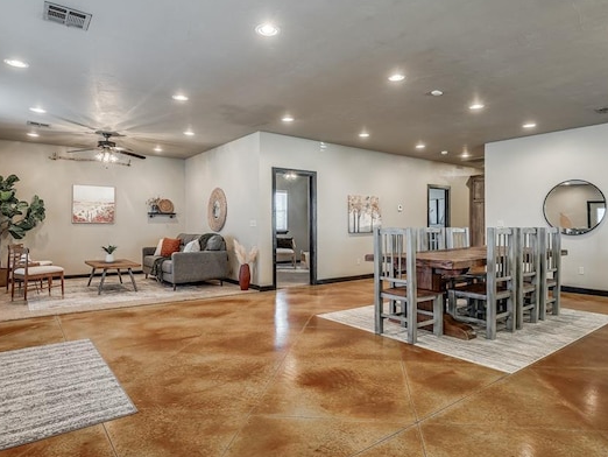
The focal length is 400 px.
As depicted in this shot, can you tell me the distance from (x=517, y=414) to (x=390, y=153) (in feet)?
23.3

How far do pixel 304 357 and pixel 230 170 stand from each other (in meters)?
5.12

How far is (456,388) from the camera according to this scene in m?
2.73

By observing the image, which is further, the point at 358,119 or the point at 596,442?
the point at 358,119

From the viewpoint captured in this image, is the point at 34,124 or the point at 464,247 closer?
the point at 464,247

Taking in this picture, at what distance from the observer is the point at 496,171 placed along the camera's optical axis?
7560 millimetres

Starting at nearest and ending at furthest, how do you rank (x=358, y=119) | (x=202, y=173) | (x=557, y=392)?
(x=557, y=392)
(x=358, y=119)
(x=202, y=173)

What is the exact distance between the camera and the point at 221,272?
729 cm

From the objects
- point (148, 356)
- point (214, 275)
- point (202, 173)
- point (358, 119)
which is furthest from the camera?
point (202, 173)

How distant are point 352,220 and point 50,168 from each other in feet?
20.6

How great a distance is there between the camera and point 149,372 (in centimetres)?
305

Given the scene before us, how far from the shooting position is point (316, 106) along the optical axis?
5.38 m

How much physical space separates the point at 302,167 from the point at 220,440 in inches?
229

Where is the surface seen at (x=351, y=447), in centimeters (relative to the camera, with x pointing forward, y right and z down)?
(202, 24, 110)

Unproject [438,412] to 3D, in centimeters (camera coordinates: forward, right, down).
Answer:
(238, 80, 109)

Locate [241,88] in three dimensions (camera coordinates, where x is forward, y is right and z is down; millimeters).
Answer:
(4642, -727, -1639)

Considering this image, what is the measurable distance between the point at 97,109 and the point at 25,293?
2.89 metres

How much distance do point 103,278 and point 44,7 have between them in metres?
4.50

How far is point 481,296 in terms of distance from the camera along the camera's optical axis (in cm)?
409

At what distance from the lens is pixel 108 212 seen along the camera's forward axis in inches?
347

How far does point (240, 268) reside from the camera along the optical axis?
22.9 feet

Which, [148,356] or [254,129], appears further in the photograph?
[254,129]

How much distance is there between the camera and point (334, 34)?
3.33 metres
